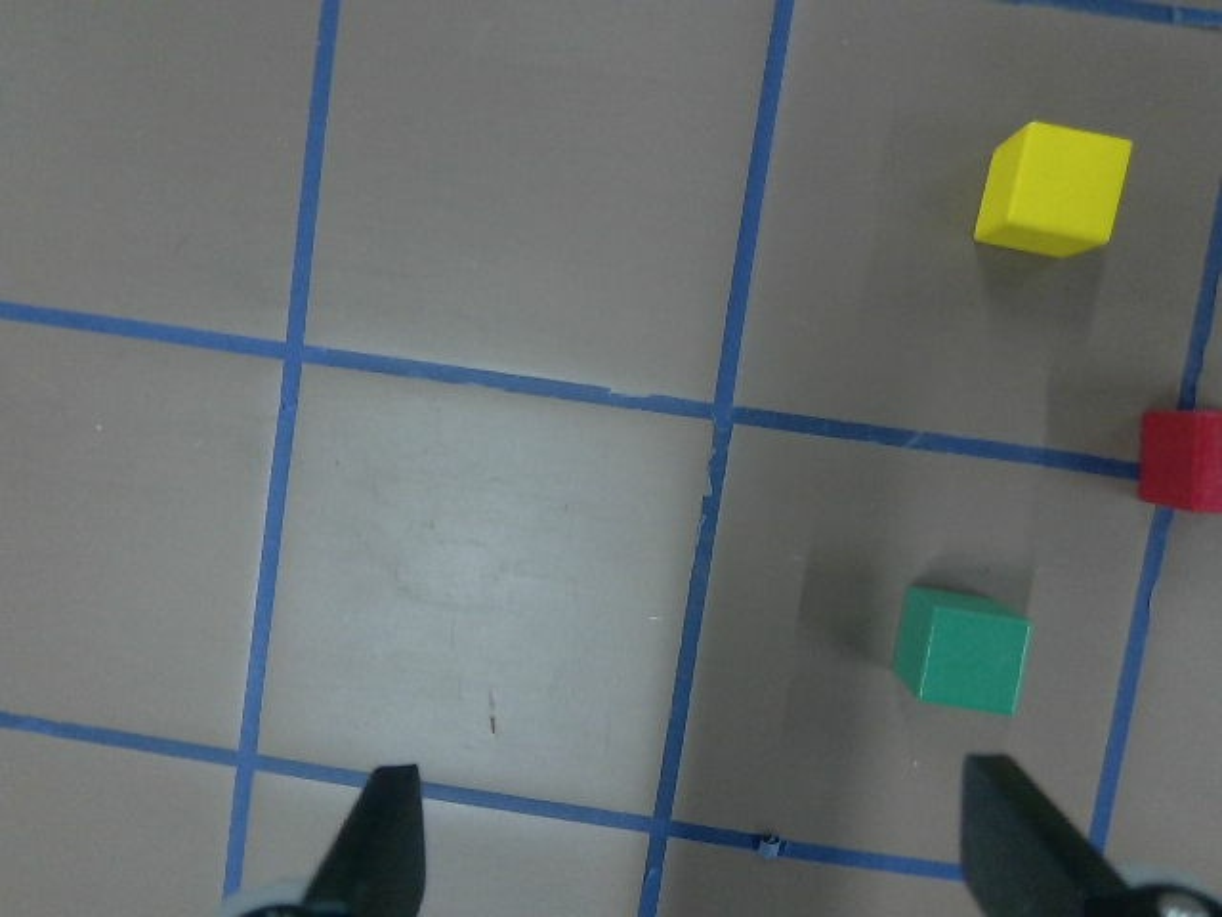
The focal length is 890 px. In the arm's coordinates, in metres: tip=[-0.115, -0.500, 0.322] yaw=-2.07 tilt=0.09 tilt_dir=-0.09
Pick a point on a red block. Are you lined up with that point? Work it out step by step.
Red block: pixel (1180, 440)
Spot straight below the gripper: (665, 547)
Error right in the picture ≈ 0.256 m
Error up in the picture ≈ 0.054 m
Picture right, in the arm's axes = (cos(yaw), sin(yaw)) = (cos(-2.07), sin(-2.07)) = (-0.479, -0.878)
Picture up, in the arm's axes = (-sin(yaw), cos(yaw)) = (0.878, -0.479)
Move = error right × picture right + error up × picture up = 0.256 × (-0.479, -0.878) + 0.054 × (0.878, -0.479) = (-0.075, -0.251) m
Target = tip + move = (-0.115, -0.500) + (-0.075, -0.251) = (-0.190, -0.751) m
Length of the move = √((-0.075)² + (-0.251)²) = 0.262 m
Lined up (within 0.02 m)? 0.262 ≥ 0.02, so no
